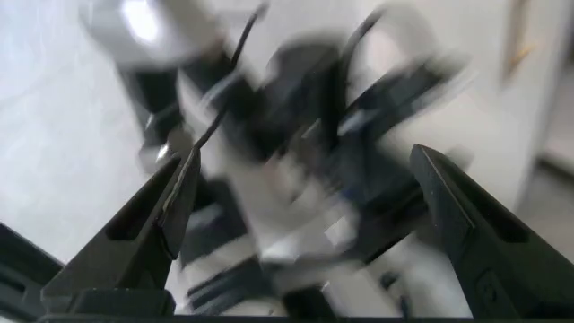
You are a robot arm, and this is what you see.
### What distance is the point at [86, 231] from the camera at, in millimeters?
761

### What's the camera depth reading for the point at [81, 170], in millimeters?
677

### For this image, is the point at [128, 154] less than 2000 millimetres away from the camera? Answer yes or no.
yes

### If you stretched a string from the point at [49, 95] straight to the point at [429, 25], how long would it be, in millimeters?
720

### Give me the range from the camera to the point at [521, 146]. Give it in millimeters.
489

### The point at [49, 95] or the point at [429, 25]: which one is nearer the camera?
point at [429, 25]

### At what distance from the camera does the point at [489, 33] appear, in millimeters?
404

